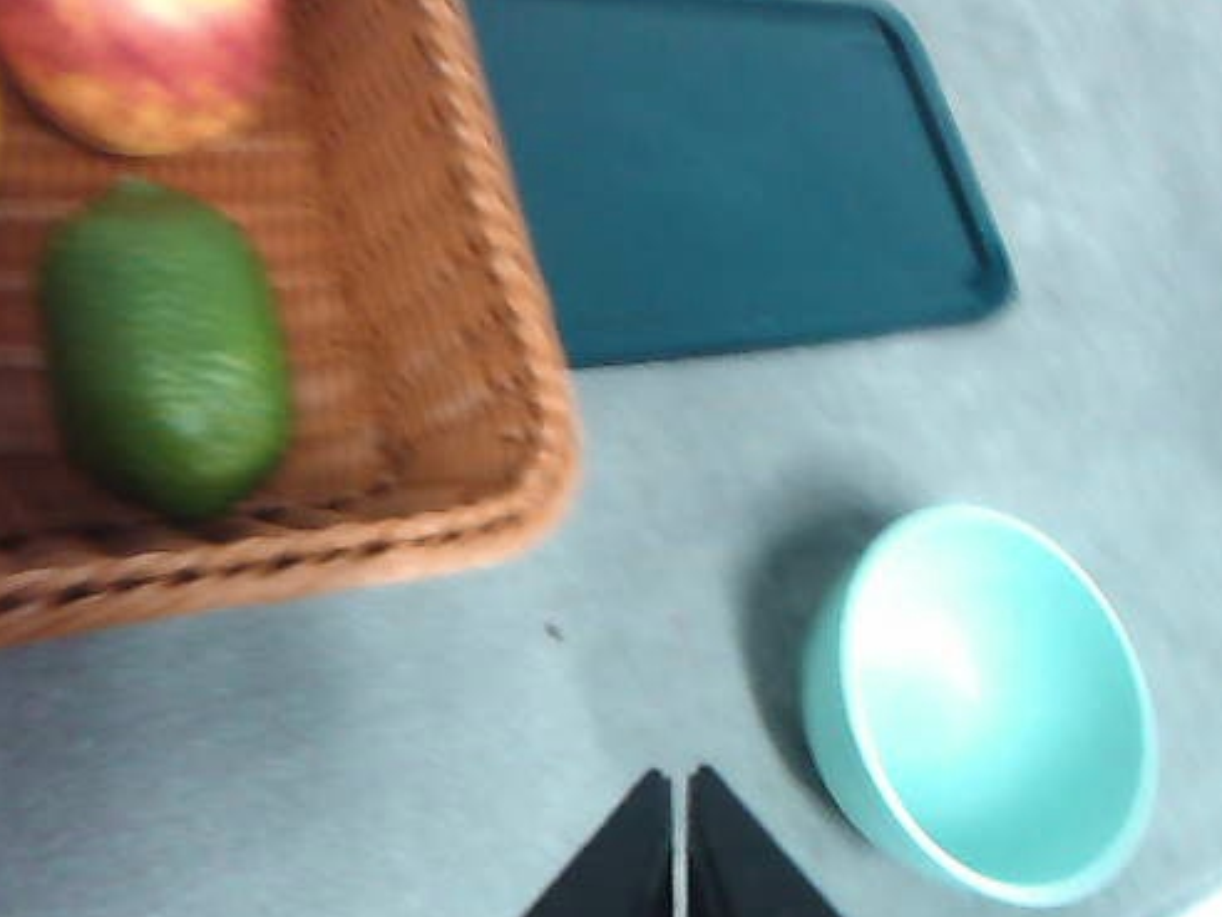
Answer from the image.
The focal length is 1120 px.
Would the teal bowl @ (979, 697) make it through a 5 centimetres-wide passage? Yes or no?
no
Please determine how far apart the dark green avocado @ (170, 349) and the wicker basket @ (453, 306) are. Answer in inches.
3.2 inches
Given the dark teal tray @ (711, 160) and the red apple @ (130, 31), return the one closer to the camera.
the red apple
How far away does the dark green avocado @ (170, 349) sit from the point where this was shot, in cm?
25.2 centimetres
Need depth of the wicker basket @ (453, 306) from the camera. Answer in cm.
31.2 centimetres
